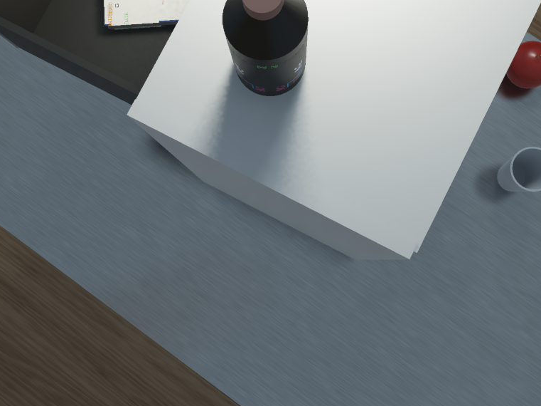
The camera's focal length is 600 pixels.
depth margin the spot at pixel [200, 78] over the bottle at pixel [266, 38] ... 123 millimeters
the cup at pixel [527, 171] or the spot at pixel [350, 86] in front ... The spot at pixel [350, 86]
dist the cup at pixel [527, 171] to the bottle at pixel [266, 38] ... 730 millimeters
the spot at pixel [134, 80]/the spot at pixel [255, 70] farther from lens ... The spot at pixel [134, 80]
the spot at pixel [104, 290] camera distance ... 1054 millimeters
sensor-to-spot at pixel [537, 169] distance ... 1001 millimeters
the spot at pixel [243, 318] distance from viewpoint ... 1041 millimeters
